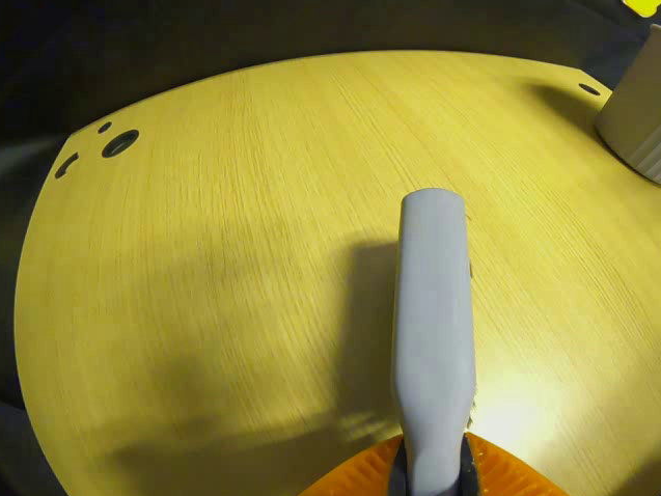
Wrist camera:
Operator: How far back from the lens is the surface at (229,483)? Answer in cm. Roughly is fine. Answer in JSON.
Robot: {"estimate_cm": 17}
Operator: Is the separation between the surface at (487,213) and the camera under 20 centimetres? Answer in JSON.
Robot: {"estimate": false}
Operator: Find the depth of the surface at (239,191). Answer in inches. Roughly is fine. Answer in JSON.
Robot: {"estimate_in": 12}
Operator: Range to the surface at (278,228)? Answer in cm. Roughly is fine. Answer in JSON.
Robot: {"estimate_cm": 27}
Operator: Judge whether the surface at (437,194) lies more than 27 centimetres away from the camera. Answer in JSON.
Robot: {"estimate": false}
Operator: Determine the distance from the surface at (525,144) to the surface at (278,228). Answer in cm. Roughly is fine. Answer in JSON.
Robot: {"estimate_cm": 30}
